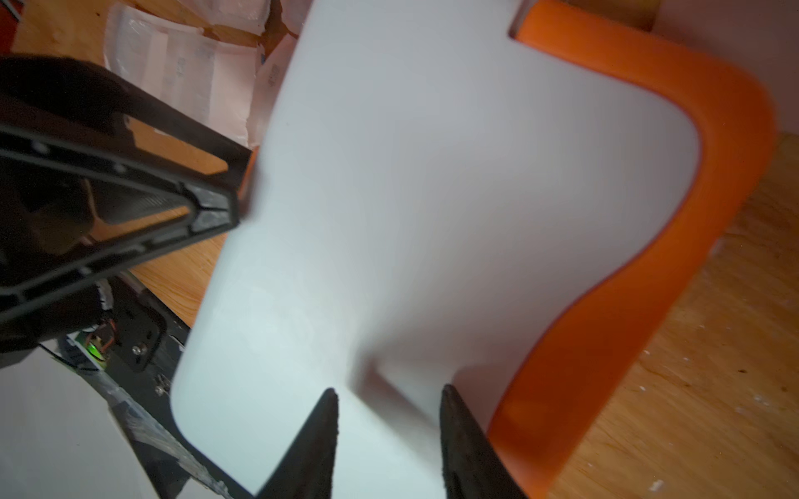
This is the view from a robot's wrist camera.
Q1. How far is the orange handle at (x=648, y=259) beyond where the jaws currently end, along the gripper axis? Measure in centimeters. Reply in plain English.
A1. Along the tool axis, the orange handle at (x=648, y=259) sits beyond the tool tip by 0.9 cm.

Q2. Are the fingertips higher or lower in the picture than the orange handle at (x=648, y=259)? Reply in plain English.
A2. In the picture, the fingertips appear lower than the orange handle at (x=648, y=259).

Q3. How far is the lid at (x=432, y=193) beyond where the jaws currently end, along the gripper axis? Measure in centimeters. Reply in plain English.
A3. Along the tool axis, the lid at (x=432, y=193) sits beyond the tool tip by 2.8 cm.

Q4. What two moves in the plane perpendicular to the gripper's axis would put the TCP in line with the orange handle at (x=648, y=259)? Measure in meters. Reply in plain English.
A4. In the gripper's own frame, pointing the fingers straight at the orange handle at (x=648, y=259) calls for a shift of 0.074 m to the right and 0.048 m up.

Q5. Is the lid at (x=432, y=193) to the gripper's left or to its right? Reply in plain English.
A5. To grasp the lid at (x=432, y=193), the jaws have to slide right.

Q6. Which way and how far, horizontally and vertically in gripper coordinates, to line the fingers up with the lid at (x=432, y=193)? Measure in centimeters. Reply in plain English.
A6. To center the lid at (x=432, y=193) on the tool axis, the gripper moves 1.3 cm to the right and 6.0 cm up.

